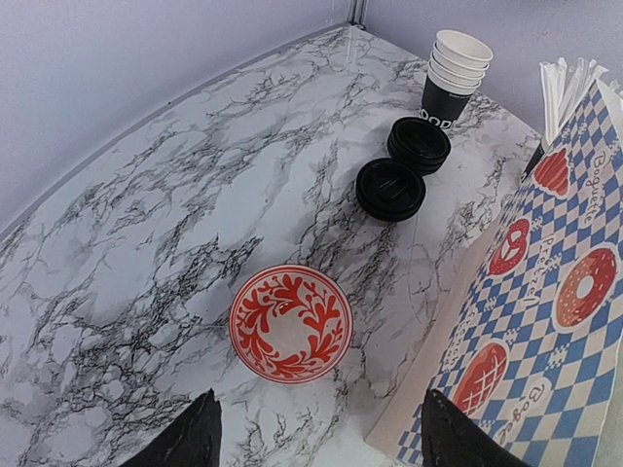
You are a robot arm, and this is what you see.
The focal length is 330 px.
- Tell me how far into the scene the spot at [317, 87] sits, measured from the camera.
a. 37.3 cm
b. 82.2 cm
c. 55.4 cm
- c
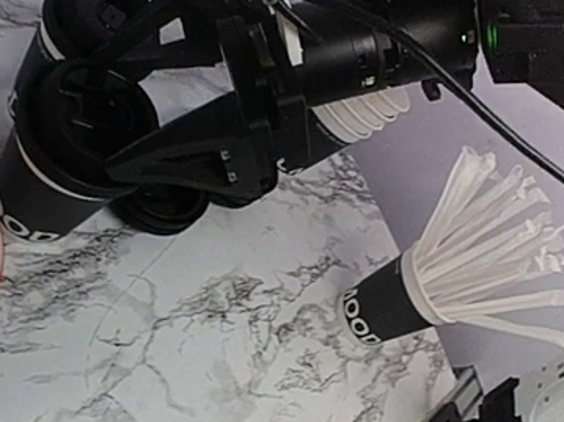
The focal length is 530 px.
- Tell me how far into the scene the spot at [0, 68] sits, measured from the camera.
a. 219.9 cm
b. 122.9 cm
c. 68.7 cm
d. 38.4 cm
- d
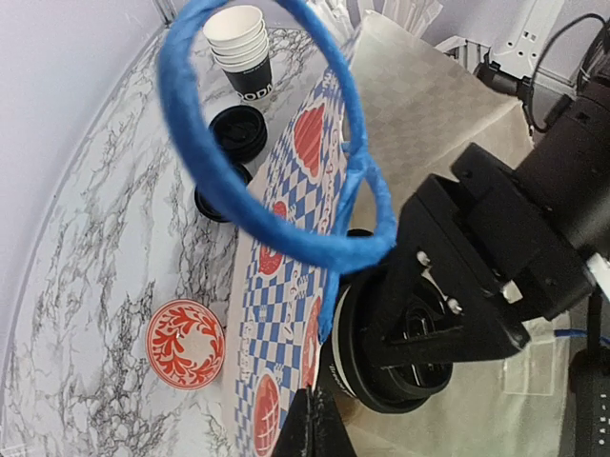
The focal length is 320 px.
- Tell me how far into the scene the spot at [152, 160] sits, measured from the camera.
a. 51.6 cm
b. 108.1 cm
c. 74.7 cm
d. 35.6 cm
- a
